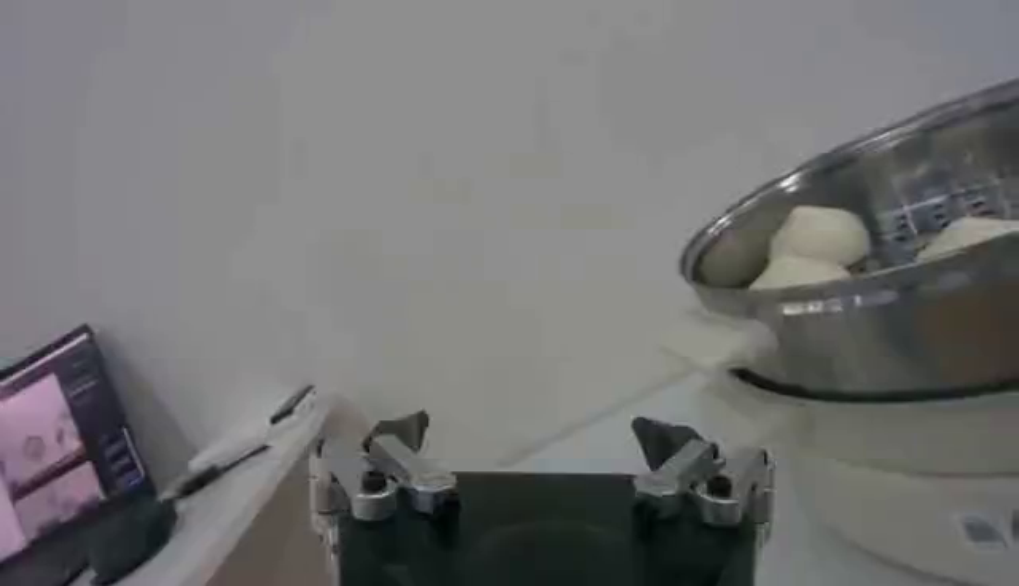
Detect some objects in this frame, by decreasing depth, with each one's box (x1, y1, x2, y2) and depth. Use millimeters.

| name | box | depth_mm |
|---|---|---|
| black pen | [174, 444, 269, 500] | 620 |
| white steamed bun | [771, 205, 871, 266] | 421 |
| white steamed bun | [750, 256, 850, 290] | 367 |
| white electric cooker base | [790, 454, 1019, 586] | 291 |
| white steamed bun | [917, 217, 1019, 261] | 286 |
| metal steamer pot | [680, 80, 1019, 403] | 251 |

